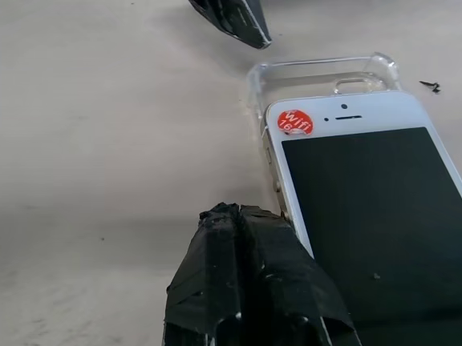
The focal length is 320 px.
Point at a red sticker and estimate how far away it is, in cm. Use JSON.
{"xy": [293, 122], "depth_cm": 10.1}
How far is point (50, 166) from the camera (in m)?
0.103
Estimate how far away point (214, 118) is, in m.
0.113
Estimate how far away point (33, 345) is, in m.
0.081
